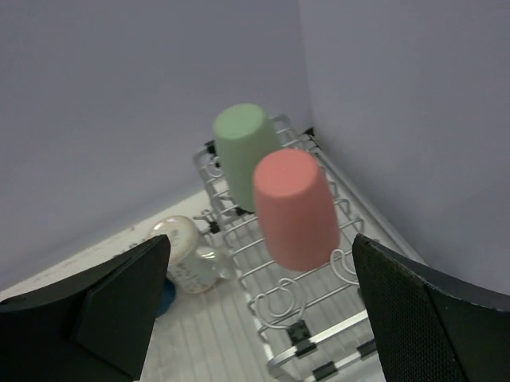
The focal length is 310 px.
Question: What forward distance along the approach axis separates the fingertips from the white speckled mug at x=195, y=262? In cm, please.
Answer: 13.9 cm

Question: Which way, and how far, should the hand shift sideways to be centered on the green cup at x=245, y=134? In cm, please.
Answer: Left 1.4 cm

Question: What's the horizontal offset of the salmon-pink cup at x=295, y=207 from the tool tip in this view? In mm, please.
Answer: Right 27 mm

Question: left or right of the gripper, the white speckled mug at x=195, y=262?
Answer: Left

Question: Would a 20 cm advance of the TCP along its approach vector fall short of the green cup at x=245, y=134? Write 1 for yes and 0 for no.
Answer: 0

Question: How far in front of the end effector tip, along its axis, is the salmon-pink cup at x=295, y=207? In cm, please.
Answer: 6.6 cm

